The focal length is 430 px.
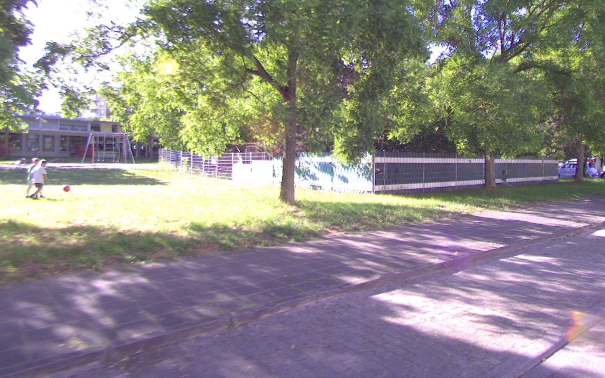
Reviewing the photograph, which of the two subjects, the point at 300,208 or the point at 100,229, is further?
the point at 300,208

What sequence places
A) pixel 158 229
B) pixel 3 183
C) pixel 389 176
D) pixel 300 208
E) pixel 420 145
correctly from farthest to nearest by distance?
pixel 3 183, pixel 420 145, pixel 389 176, pixel 300 208, pixel 158 229

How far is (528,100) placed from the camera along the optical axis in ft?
41.1

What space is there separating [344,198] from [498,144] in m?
4.57

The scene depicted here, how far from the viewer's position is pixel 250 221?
8275mm

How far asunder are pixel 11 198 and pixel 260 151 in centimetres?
986

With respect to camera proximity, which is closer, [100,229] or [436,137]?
[100,229]

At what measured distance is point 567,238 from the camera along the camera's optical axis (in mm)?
8305

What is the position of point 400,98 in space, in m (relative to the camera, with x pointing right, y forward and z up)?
(2.45, 10.50, 2.17)

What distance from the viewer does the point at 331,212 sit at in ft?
30.1

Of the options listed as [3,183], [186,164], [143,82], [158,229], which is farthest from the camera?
[186,164]

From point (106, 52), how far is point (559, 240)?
10329 mm

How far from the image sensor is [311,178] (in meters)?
19.0

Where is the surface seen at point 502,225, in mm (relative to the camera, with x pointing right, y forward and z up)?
(4173, 8847, -727)

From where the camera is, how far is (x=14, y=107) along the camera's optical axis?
34.2 metres

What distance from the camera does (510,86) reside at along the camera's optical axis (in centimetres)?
1102

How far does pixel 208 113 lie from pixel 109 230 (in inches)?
266

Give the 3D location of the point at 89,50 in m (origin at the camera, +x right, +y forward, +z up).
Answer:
(-4.99, 10.18, 3.14)

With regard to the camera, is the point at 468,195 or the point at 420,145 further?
the point at 420,145

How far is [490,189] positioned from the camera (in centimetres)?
1604

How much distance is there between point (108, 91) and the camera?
1057cm

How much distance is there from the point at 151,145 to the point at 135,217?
45.5m

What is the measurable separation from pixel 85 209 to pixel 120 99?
2817mm
